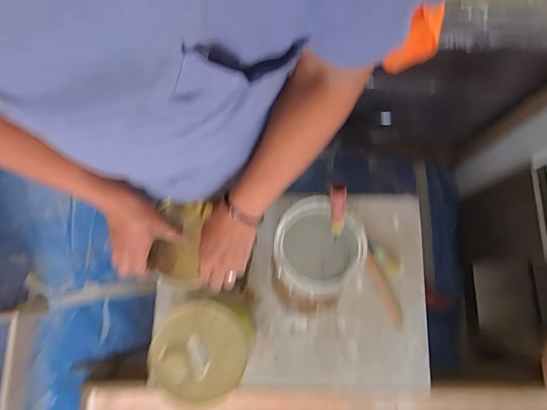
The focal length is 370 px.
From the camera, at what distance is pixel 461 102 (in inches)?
48.00

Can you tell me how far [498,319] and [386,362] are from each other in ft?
2.053

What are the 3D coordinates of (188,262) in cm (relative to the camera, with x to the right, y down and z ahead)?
(-14.9, 10.2, 64.7)

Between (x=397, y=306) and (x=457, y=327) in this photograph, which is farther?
(x=457, y=327)

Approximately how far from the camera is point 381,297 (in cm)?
81.2

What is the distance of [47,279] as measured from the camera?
1367mm

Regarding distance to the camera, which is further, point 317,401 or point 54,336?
point 54,336

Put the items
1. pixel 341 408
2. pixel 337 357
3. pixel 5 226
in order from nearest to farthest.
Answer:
pixel 337 357 < pixel 341 408 < pixel 5 226

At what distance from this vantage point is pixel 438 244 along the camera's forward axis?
4.357 ft

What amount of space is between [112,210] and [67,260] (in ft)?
3.418

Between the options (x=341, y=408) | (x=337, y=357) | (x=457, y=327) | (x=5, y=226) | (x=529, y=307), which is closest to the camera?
(x=337, y=357)

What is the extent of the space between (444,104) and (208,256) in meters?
1.120

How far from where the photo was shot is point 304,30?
0.819 feet

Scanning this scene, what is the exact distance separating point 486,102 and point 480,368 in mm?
856

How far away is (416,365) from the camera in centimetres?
77.8

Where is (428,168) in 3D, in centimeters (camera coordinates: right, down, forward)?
(56.7, -13.2, 132.3)

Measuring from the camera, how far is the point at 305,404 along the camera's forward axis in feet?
2.887

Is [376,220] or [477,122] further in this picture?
[477,122]

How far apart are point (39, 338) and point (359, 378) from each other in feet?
3.734

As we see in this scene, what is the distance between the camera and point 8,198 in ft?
4.627

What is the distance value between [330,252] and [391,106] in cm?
83.5

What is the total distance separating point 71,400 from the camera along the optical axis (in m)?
1.285

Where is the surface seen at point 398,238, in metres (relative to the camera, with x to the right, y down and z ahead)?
(0.290, 0.078, 0.839)
